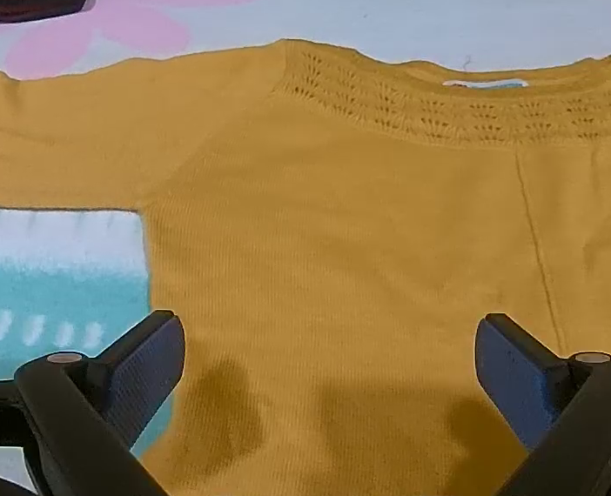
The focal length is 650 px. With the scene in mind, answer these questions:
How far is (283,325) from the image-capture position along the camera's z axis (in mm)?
303

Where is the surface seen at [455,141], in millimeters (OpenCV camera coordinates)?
(89, -63, 378)

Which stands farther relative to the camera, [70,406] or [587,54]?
[587,54]

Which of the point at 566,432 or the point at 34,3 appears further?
the point at 34,3

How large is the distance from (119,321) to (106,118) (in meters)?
0.15

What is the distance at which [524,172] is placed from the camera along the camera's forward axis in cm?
36.1

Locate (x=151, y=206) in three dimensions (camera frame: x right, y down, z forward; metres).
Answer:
(-0.084, -0.021, 0.347)

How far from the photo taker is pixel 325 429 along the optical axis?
27.1 cm

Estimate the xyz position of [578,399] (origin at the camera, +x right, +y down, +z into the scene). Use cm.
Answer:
(4.0, 2.3, 9.0)

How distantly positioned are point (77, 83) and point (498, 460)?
34.8 cm

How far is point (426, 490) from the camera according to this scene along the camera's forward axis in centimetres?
25.4

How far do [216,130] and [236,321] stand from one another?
0.432ft

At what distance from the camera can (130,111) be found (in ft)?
1.30

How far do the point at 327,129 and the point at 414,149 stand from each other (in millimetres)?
53

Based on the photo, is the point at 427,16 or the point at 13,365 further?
the point at 427,16

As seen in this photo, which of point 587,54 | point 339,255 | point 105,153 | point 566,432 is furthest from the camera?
point 587,54

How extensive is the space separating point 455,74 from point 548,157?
0.10m

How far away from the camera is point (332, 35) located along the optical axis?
45.6cm

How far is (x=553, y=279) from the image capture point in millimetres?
317

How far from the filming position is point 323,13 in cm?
47.5

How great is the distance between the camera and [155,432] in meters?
0.27

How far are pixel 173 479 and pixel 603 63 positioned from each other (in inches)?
15.42

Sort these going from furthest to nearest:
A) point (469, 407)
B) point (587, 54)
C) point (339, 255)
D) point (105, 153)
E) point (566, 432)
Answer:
1. point (587, 54)
2. point (105, 153)
3. point (339, 255)
4. point (469, 407)
5. point (566, 432)
